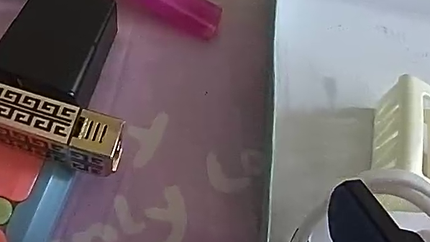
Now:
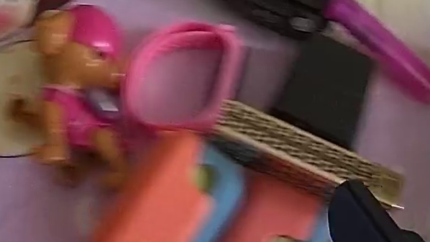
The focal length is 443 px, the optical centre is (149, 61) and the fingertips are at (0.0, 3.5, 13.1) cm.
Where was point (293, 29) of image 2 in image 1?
out of view
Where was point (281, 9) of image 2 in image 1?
out of view
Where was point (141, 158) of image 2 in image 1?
out of view
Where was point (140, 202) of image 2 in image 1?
out of view
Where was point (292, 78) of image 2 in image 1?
[7, 32]
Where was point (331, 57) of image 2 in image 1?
[56, 4]
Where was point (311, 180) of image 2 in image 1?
[13, 134]
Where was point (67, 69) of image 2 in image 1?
out of view
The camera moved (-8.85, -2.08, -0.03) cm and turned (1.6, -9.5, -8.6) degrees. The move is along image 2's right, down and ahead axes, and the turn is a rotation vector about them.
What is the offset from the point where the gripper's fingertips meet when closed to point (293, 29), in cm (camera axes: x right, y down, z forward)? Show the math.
In image 1: out of view, so can't triangulate
Depth by eye ~ 21.6 cm
Right of the camera ~ 7.3 cm
Down from the camera ~ -1.6 cm
From the fingertips = (right, down, depth) - fingertips = (7.3, -1.6, 21.6) - (0.0, 3.5, 13.1) = (7.3, -5.1, 8.5) cm
Would the fingertips close on that exact spot? no
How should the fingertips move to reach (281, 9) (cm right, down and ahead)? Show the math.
In image 1: out of view, so can't triangulate
Depth by eye ~ 21.2 cm
Right of the camera ~ 6.6 cm
Down from the camera ~ -2.6 cm
From the fingertips = (right, down, depth) - fingertips = (6.6, -2.6, 21.2) - (0.0, 3.5, 13.1) = (6.6, -6.1, 8.1) cm
Would the fingertips close on that exact spot? no
